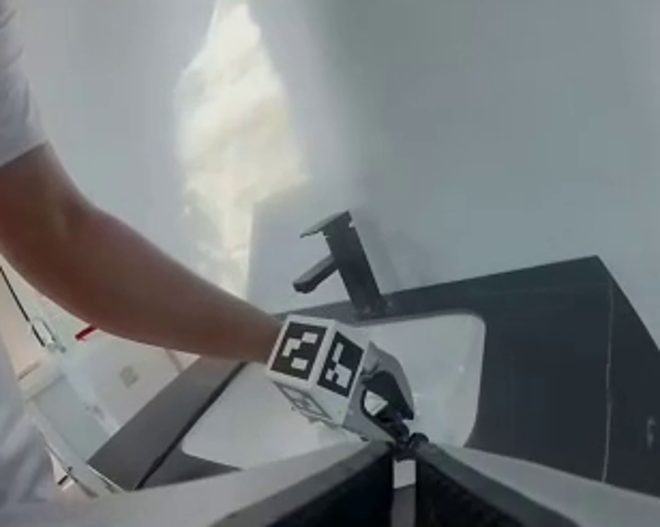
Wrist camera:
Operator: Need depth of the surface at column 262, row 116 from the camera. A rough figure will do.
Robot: 60 centimeters
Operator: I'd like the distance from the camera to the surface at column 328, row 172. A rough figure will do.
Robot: 58 centimeters
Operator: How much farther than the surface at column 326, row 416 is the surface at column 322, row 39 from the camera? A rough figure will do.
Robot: 20 centimeters
